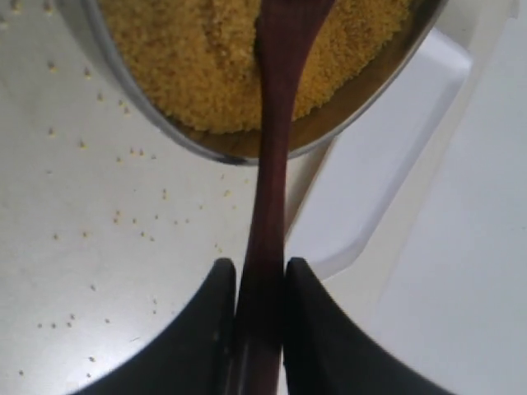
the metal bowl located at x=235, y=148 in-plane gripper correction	Left by 7 mm; up by 40 mm.
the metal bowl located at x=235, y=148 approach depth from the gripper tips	10 mm.
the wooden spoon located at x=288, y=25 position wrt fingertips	Right by 8 mm; up by 73 mm; forward by 15 mm.
